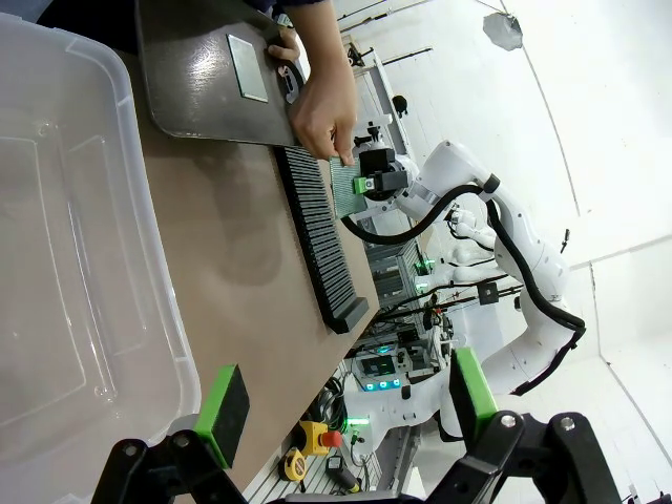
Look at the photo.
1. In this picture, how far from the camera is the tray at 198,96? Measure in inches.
19in
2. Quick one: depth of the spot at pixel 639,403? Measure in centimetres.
275cm
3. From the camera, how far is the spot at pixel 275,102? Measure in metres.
0.68m
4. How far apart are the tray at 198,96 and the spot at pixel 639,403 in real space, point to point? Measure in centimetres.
432cm
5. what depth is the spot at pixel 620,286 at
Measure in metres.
3.75m
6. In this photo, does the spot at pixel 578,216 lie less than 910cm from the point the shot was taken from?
yes
